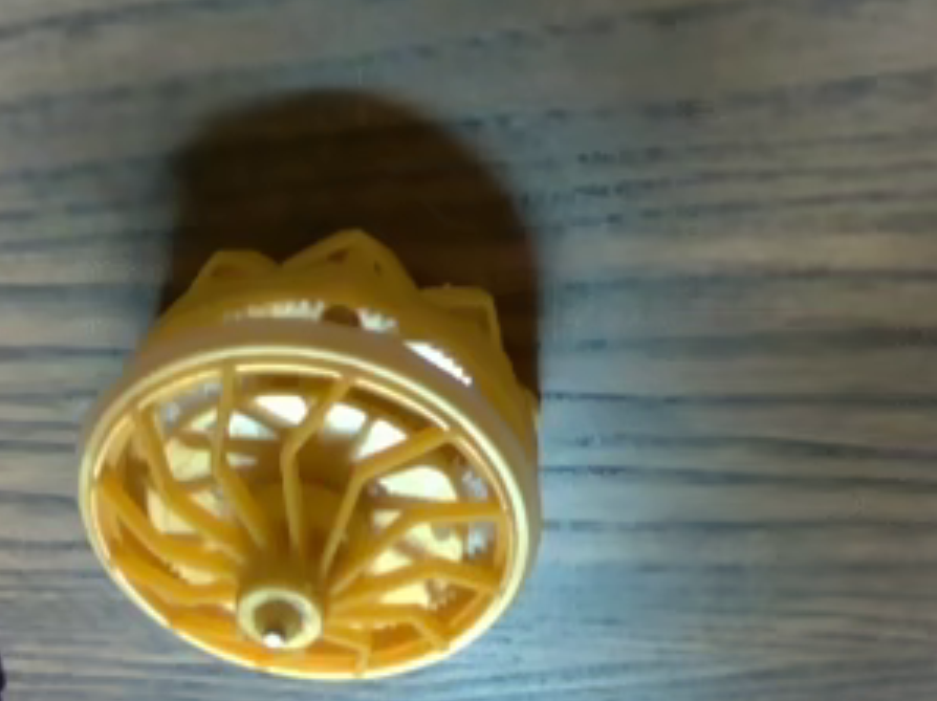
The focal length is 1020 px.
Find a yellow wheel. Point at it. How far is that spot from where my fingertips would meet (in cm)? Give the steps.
Where the fingertips would meet: at (464, 659), depth ~ 9.5 cm
Yellow wheel: at (309, 441), depth ~ 10.4 cm
Forward = object depth - fingertip depth = 10.4 - 9.5 = 0.9 cm
Right of the fingertips ~ -1.6 cm
Down from the fingertips ~ -1.9 cm
Total distance = sqrt(forward**2 + right**2 + down**2) = sqrt(0.9**2 + (-1.6)**2 + (-1.9)**2) = 2.6 cm
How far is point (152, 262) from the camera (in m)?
0.123
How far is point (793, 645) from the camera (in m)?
0.149
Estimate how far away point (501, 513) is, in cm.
10.8
